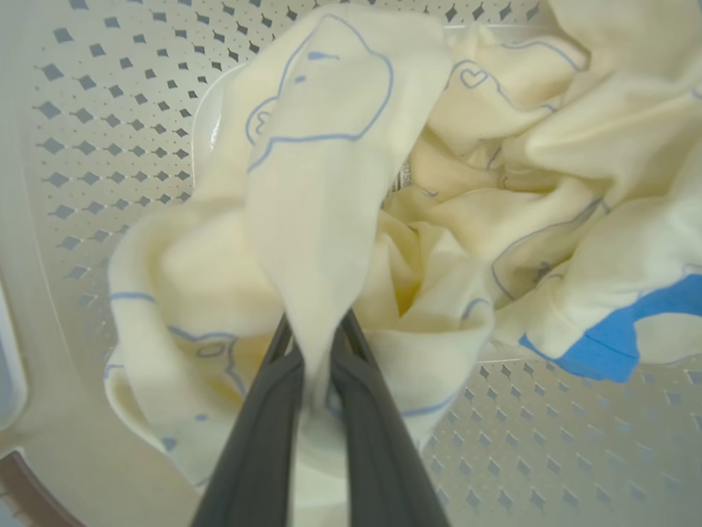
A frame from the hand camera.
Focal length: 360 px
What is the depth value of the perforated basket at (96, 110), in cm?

14.6 centimetres

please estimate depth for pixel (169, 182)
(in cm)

16.2 centimetres

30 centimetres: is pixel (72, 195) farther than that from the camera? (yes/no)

no

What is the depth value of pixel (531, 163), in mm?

139 millimetres

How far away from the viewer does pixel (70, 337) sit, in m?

0.142 metres

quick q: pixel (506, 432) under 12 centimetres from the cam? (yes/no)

no

